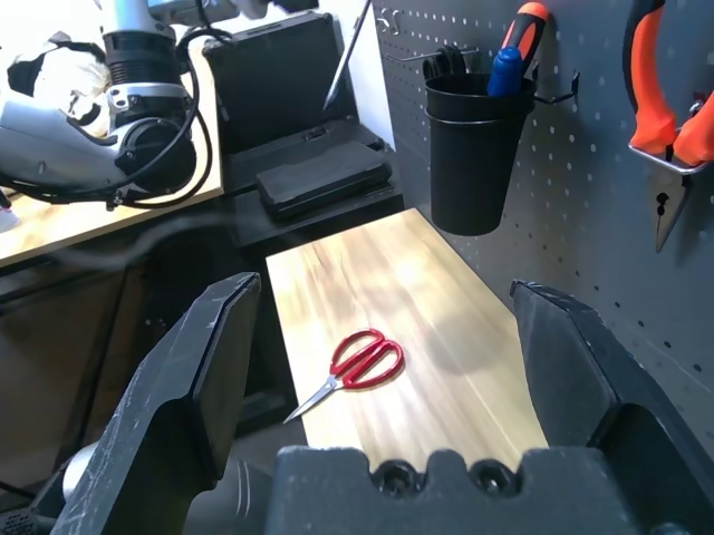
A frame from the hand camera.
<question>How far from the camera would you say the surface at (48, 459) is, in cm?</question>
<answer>Approximately 119.3 centimetres.</answer>
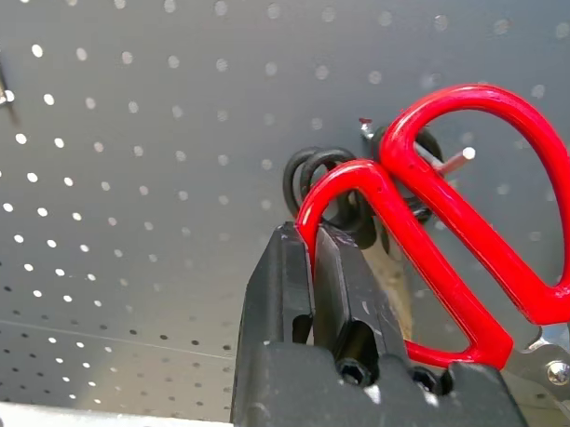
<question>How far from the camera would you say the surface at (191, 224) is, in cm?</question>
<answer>Approximately 21.6 centimetres.</answer>
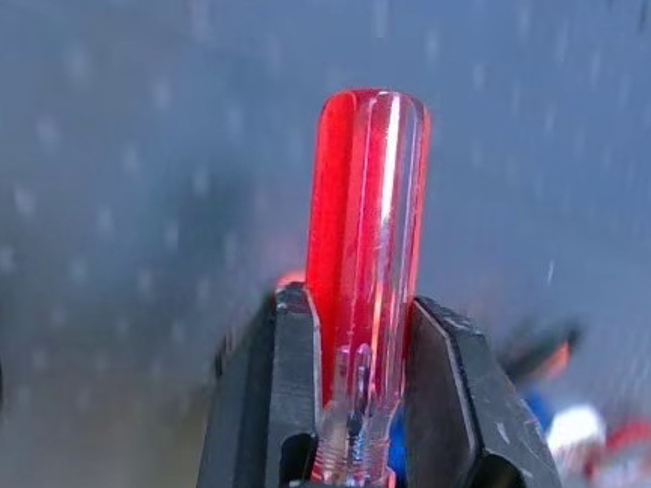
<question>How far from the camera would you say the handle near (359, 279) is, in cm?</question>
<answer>Approximately 12.1 centimetres.</answer>
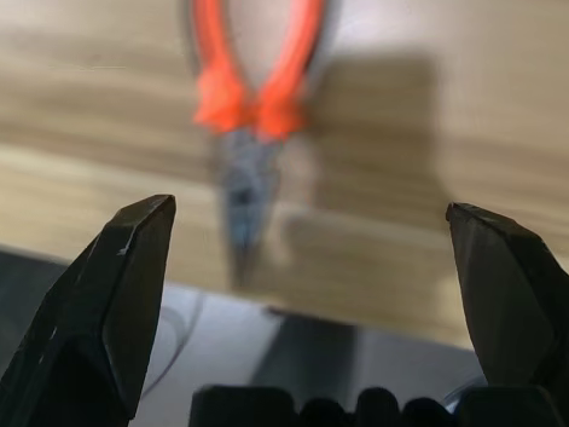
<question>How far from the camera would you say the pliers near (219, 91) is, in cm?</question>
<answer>Approximately 20.3 centimetres.</answer>
